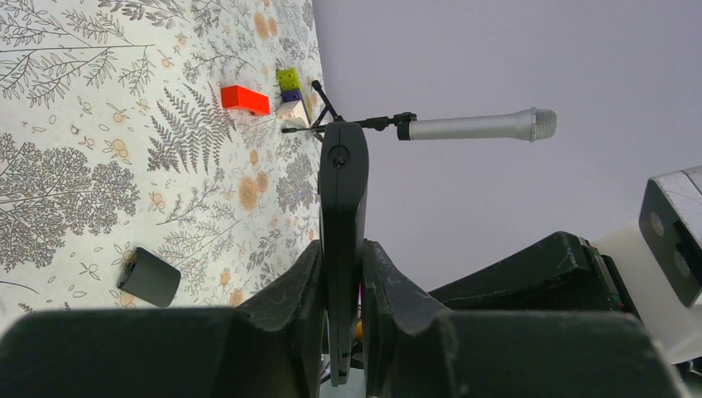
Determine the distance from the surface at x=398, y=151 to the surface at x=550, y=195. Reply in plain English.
The vector from the surface at x=398, y=151 to the surface at x=550, y=195 has a length of 33.8 cm.

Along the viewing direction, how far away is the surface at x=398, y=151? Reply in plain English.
The camera is separated from the surface at x=398, y=151 by 81.7 cm.

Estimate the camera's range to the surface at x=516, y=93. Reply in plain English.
Measured from the camera, the surface at x=516, y=93 is 71.8 cm away.

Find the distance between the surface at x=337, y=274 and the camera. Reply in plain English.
The estimated depth of the surface at x=337, y=274 from the camera is 10.7 cm.

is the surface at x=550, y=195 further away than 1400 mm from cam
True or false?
false

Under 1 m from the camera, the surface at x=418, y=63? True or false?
true

